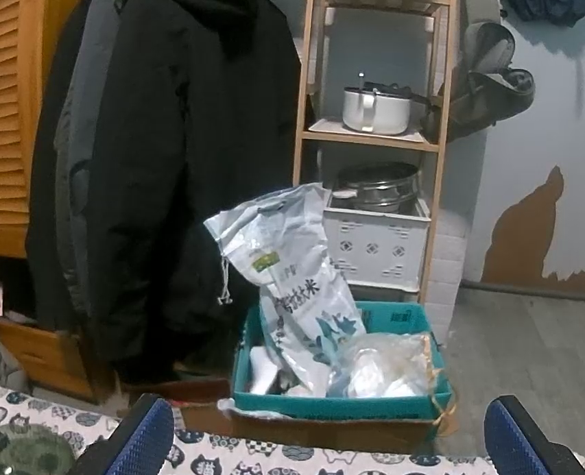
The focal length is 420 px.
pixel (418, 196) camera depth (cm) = 96
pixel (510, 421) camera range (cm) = 9
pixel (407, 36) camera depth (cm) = 101
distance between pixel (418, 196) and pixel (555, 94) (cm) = 98
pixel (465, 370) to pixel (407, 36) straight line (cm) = 102
